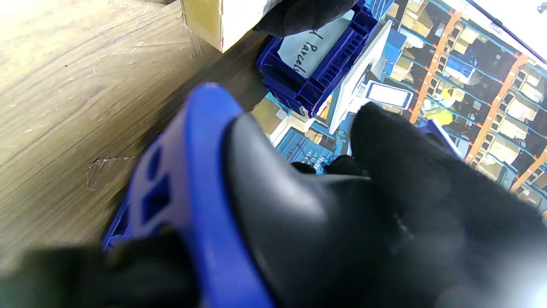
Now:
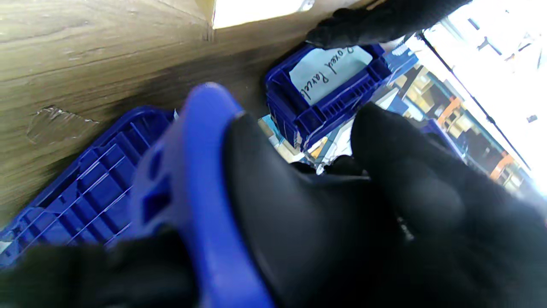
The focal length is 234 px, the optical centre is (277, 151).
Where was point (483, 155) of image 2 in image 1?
[494, 63]
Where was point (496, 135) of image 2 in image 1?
[505, 38]
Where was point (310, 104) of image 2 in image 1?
[306, 77]
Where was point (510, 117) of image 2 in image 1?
[518, 13]
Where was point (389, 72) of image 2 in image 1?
[375, 20]
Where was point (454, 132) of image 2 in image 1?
[460, 48]
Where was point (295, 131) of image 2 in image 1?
[299, 106]
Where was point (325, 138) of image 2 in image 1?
[330, 97]
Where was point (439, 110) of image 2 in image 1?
[439, 30]
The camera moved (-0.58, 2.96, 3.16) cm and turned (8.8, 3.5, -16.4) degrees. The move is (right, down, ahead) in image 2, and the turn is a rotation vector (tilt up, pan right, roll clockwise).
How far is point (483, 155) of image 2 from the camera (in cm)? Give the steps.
In image 1: (494, 63)
Lens distortion: small
Without the rotation = (494, 63) rotated by (-8.8, -3.5, 16.4) degrees = (474, 162)
Disparity in x = 474 - 483 = -9 px, too small to triangulate
Depth ≈ 101.8 cm
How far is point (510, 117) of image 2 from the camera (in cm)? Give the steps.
In image 1: (518, 13)
Lens distortion: too large to triangulate
Depth ≈ 111.4 cm
